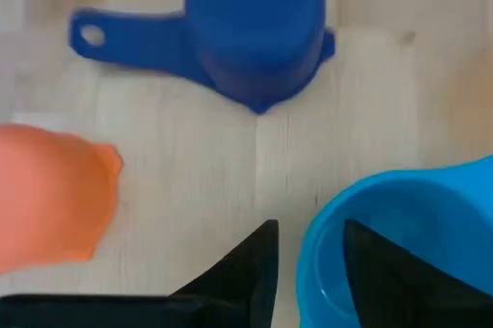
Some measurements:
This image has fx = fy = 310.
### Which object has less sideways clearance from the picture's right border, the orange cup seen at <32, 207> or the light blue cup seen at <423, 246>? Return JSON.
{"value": "the light blue cup"}

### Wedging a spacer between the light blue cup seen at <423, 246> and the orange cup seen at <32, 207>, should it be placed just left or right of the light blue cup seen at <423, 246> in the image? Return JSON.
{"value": "left"}

